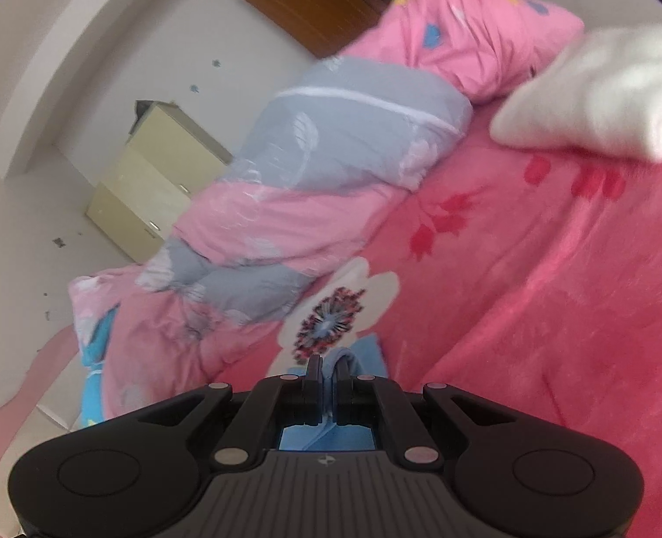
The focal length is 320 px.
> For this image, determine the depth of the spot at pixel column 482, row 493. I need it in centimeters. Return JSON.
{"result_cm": 4.2}
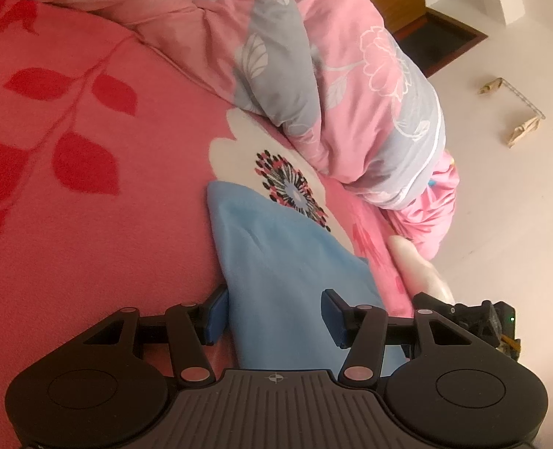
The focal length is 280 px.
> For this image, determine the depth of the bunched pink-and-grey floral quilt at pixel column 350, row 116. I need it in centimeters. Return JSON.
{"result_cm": 35.2}
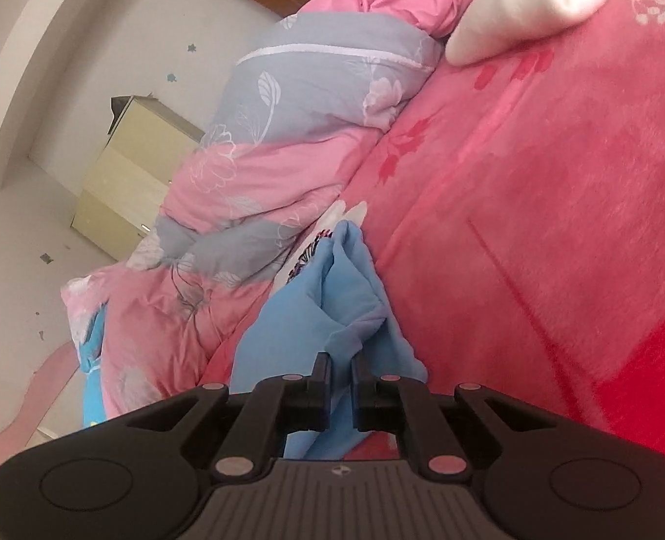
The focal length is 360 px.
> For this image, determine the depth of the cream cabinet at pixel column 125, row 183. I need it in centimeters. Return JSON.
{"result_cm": 198.8}
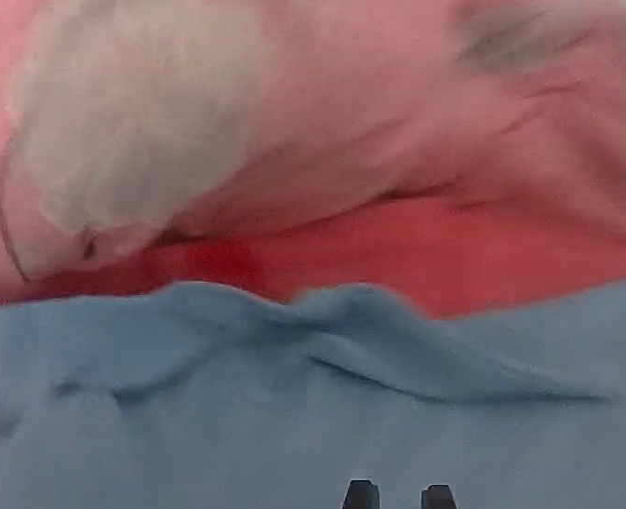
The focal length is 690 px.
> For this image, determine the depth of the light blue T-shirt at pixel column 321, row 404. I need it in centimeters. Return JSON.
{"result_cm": 27.0}
